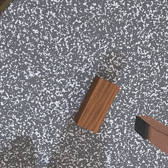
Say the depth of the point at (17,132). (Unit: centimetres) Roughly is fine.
21 cm

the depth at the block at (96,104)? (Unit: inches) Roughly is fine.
8 in

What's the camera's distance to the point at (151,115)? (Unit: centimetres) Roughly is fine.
25 cm

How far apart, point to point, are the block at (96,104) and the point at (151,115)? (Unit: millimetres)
77 mm

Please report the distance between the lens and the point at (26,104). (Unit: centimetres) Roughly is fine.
21 cm

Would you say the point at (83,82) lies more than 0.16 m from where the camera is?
Yes

